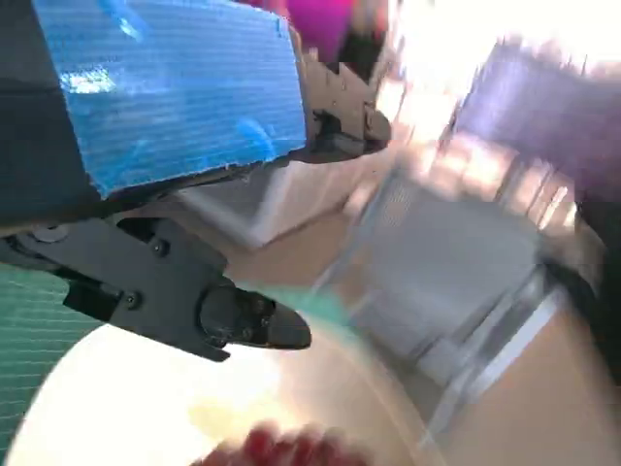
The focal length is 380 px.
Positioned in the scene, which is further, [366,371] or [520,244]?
[520,244]

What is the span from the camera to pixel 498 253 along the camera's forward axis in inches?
38.60

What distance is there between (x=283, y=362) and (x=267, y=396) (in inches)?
1.19

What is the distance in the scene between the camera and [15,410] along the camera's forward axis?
0.24 metres

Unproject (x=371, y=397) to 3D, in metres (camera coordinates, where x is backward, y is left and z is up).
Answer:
(-0.299, -0.049, -0.128)

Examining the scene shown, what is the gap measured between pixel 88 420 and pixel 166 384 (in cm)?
6.9

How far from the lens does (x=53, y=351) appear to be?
0.28 metres

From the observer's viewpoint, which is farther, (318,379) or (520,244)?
(520,244)

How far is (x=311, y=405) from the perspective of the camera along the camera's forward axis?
1.014ft

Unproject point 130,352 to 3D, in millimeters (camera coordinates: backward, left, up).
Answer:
(-248, 117, -77)

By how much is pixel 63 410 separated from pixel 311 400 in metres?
0.18

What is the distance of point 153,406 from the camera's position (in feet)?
0.86

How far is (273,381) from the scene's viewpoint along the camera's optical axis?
1.036ft

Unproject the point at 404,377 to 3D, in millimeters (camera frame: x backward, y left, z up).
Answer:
(-1650, -413, -616)

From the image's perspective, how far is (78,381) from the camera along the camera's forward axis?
0.665ft

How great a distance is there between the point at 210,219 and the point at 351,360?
171.4 centimetres

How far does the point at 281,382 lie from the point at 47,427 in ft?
0.57

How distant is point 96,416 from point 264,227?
1620 millimetres

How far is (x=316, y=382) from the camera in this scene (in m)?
0.32

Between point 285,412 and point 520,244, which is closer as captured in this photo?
point 285,412

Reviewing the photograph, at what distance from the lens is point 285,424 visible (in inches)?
11.47
